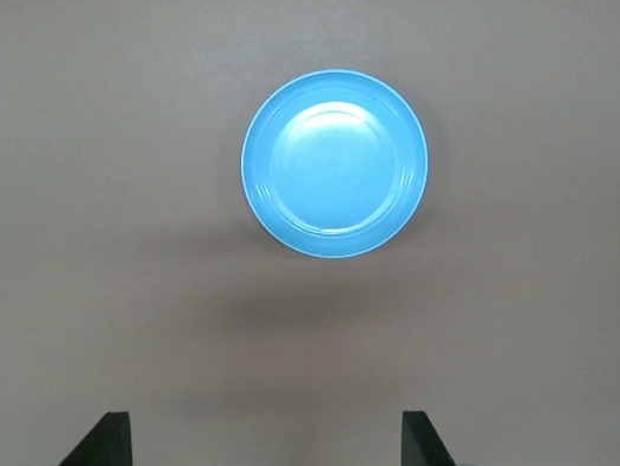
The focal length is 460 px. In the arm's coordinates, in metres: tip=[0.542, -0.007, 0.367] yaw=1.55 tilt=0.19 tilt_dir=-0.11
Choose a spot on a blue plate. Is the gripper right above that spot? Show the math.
Blue plate: pixel (334, 159)
Where the gripper would land: (292, 215)
Gap right in the image ≈ 0.047 m
Gap up in the image ≈ 0.060 m
Image right, in the arm's axes = (cos(yaw), sin(yaw)) = (cos(1.55), sin(1.55)) = (0.021, 1.000)
Image up, in the arm's axes = (-sin(yaw), cos(yaw)) = (-1.000, 0.021)
Move = gap right * image right + gap up * image up = 0.047 * (0.021, 1.000) + 0.060 * (-1.000, 0.021) = (-0.059, 0.048) m
Goal = tip + move = (0.542, -0.007) + (-0.059, 0.048) = (0.483, 0.041) m
Distance to move = sqrt((-0.059)^2 + 0.048^2) = 0.076 m
Lined up (within 0.02 m)? 0.076 >= 0.02, so no
